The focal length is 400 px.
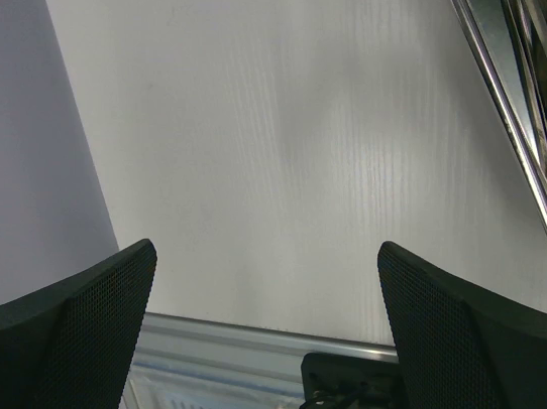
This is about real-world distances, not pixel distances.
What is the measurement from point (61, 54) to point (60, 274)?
0.612 ft

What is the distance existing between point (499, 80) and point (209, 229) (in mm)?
215

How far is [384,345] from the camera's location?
11.61 inches

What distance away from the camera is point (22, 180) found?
1.007 ft

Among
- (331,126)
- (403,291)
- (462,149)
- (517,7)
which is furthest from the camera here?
(331,126)

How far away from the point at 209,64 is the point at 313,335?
0.715 feet

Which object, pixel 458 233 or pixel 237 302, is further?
pixel 237 302

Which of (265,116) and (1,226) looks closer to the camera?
(265,116)

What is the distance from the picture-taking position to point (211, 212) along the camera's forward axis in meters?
0.301

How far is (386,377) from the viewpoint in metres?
0.300

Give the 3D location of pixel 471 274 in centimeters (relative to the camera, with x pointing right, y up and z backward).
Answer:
(12.5, -4.4, -25.0)

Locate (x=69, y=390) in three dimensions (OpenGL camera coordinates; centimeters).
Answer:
(-4.5, -4.1, -8.6)

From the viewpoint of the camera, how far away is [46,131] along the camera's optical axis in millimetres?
317

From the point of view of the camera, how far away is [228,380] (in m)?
0.366

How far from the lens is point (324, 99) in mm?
237

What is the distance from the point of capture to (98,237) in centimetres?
35.9

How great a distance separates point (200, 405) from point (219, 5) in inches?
14.21

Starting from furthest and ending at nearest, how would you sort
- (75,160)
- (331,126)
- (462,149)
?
(75,160), (331,126), (462,149)

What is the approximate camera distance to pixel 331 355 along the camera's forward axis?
314 mm

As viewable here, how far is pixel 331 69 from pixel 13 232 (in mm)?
269

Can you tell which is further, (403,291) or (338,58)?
(338,58)

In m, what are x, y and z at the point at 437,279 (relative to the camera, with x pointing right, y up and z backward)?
(0.043, -0.020, -0.104)

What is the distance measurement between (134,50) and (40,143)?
12.0 centimetres
